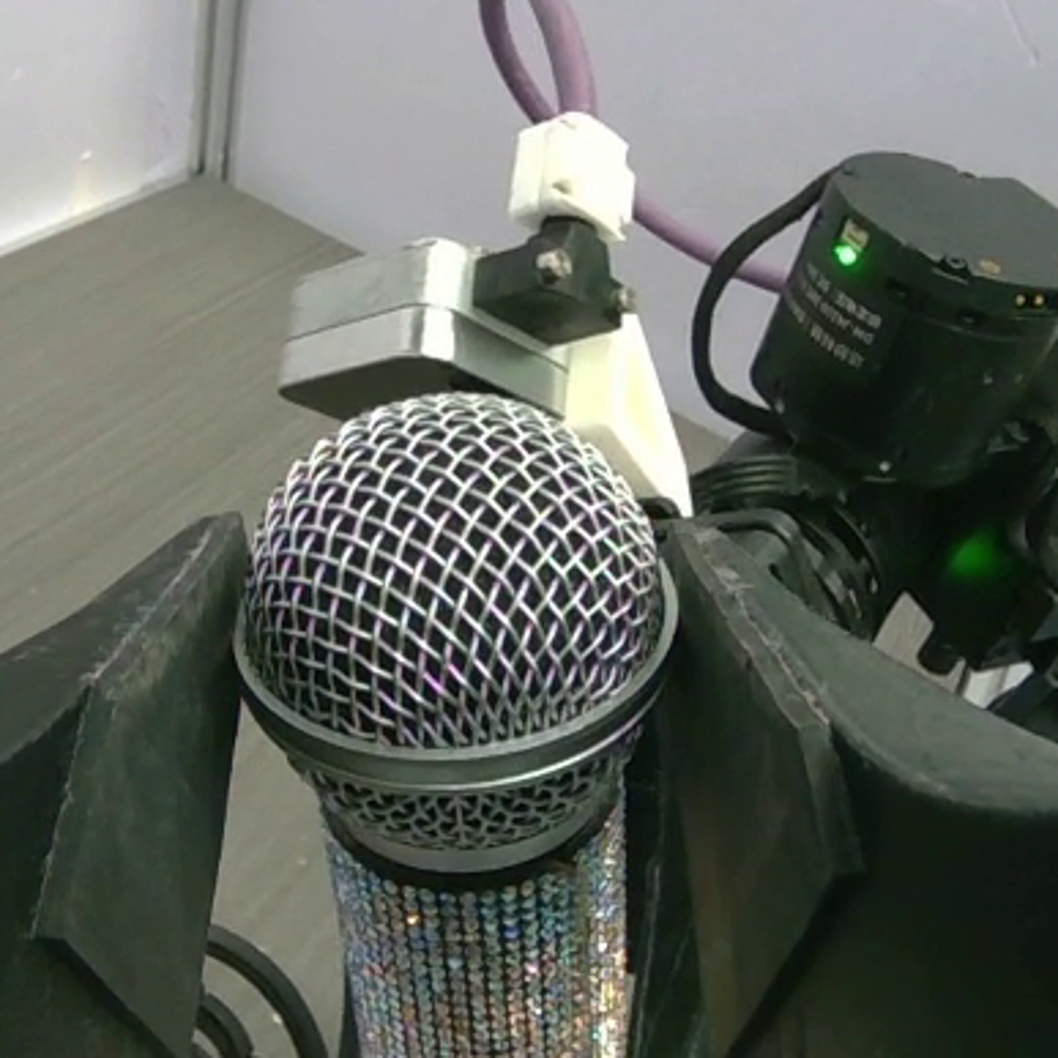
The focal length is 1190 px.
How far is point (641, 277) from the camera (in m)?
0.855
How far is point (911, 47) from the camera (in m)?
0.696
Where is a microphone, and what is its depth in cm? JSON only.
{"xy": [457, 621], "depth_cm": 11.9}
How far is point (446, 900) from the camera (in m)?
0.135
